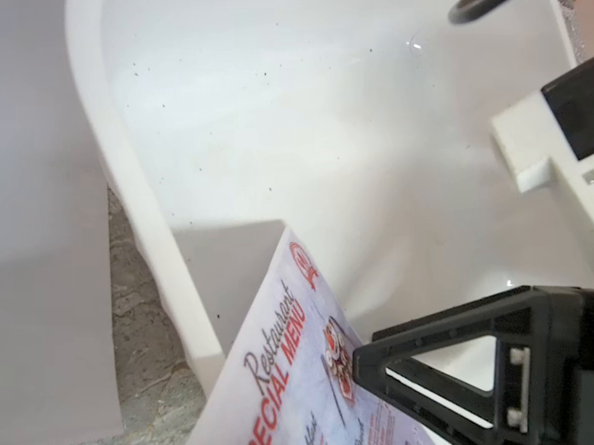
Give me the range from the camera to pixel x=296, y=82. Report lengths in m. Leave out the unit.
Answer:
0.219
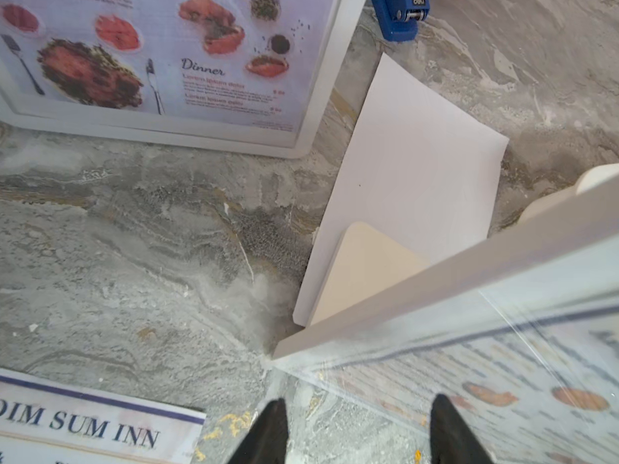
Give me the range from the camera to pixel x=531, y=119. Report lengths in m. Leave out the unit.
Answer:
0.299
